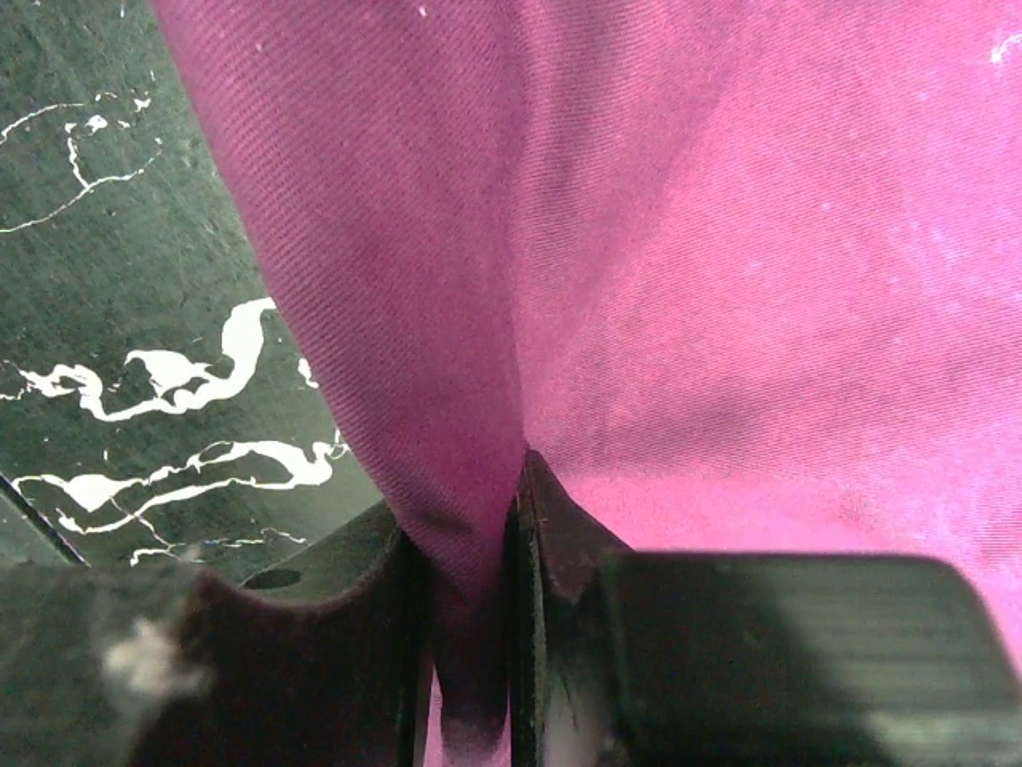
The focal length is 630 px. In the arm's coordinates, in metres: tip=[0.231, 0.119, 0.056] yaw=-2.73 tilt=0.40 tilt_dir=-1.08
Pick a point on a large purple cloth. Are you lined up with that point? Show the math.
Large purple cloth: at (690, 248)
Where the gripper would land: (478, 460)
Offset right in the picture ≈ 0.052 m
Offset up in the picture ≈ 0.043 m
Picture right, in the arm's axes = (cos(yaw), sin(yaw)) = (cos(-2.73), sin(-2.73)) = (-0.916, -0.400)
Picture up, in the arm's axes = (-sin(yaw), cos(yaw)) = (0.400, -0.916)
Move = offset right × picture right + offset up × picture up = 0.052 × (-0.916, -0.400) + 0.043 × (0.400, -0.916) = (-0.030, -0.060) m
Target = tip + move = (0.231, 0.119) + (-0.030, -0.060) = (0.201, 0.059) m
Length of the move = √((-0.030)² + (-0.060)²) = 0.067 m
Lined up (within 0.02 m)? 0.067 ≥ 0.02, so no
